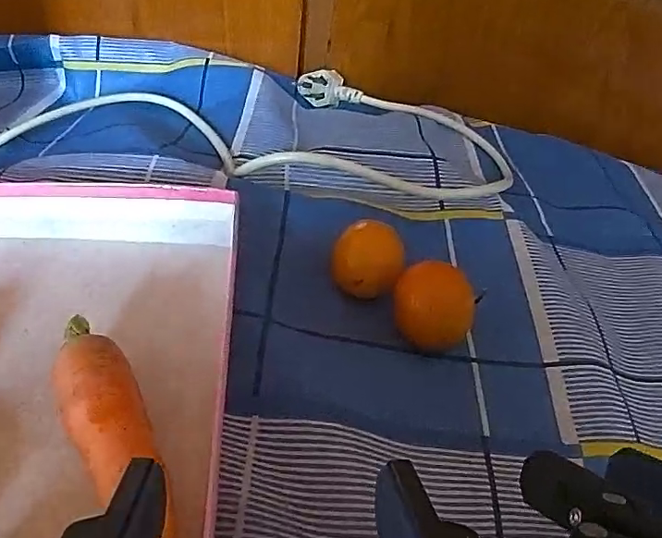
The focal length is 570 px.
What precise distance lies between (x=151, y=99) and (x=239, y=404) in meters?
0.27

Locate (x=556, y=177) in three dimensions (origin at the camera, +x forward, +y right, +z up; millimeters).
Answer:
(404, 171, 71)

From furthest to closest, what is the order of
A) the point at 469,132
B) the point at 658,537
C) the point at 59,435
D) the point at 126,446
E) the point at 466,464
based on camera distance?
the point at 469,132 → the point at 466,464 → the point at 59,435 → the point at 126,446 → the point at 658,537

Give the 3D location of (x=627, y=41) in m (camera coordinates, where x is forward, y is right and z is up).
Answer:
(0.429, 0.267, 0.206)

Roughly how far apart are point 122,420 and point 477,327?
173 mm

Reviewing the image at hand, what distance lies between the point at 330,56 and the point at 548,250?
241mm

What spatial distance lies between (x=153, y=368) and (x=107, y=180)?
0.14 meters

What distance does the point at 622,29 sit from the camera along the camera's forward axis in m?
0.42

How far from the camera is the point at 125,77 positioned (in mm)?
420

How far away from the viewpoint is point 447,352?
0.25 meters

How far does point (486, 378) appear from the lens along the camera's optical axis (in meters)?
0.24

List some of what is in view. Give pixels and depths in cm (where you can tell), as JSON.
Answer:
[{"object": "pink tray", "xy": [218, 382]}, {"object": "carrot", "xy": [107, 409], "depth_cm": 16.2}]

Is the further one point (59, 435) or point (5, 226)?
point (5, 226)

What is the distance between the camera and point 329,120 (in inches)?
16.25

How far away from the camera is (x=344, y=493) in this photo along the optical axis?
0.19m

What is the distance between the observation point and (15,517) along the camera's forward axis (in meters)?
0.15

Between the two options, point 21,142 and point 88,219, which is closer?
point 88,219

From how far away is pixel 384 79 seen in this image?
1.507ft
